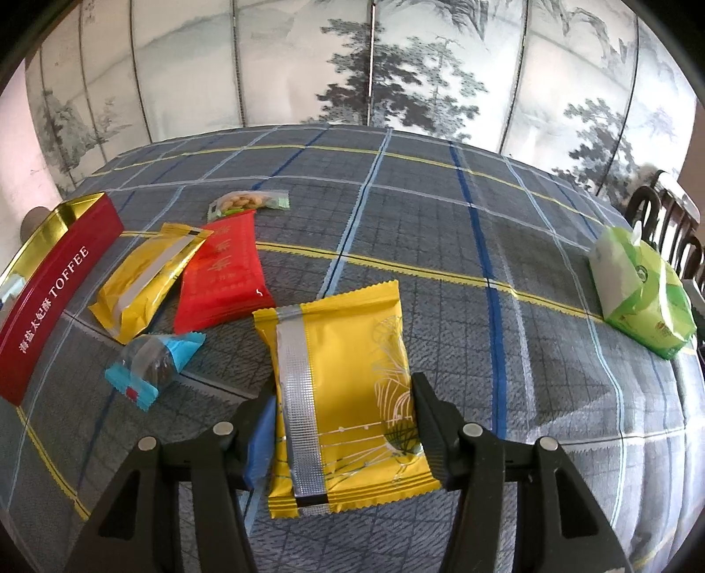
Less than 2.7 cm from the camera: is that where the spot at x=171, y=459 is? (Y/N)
N
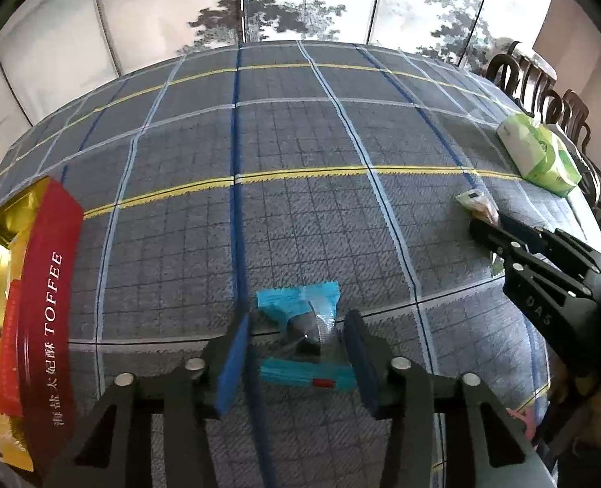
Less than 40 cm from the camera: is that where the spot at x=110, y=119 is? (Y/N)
Y
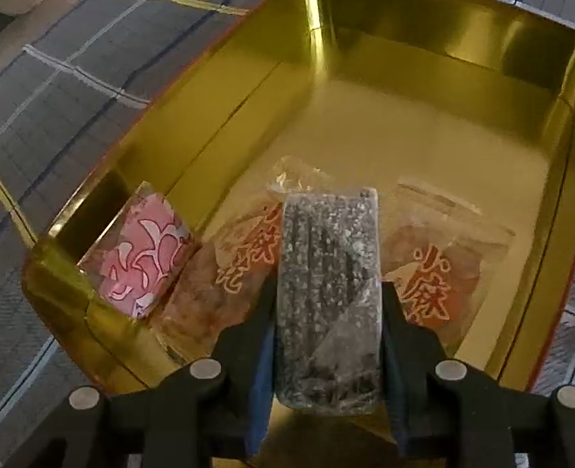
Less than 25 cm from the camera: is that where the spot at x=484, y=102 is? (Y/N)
Y
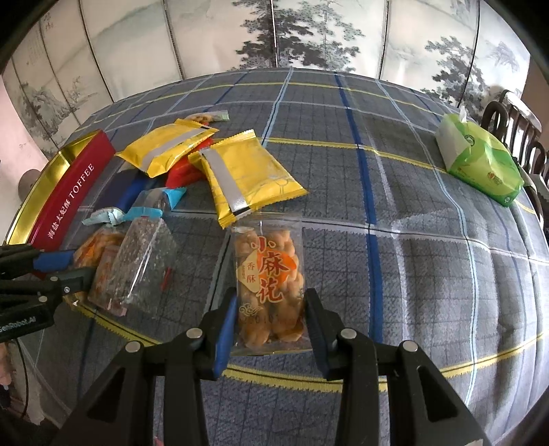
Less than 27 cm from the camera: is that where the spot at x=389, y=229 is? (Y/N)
Y
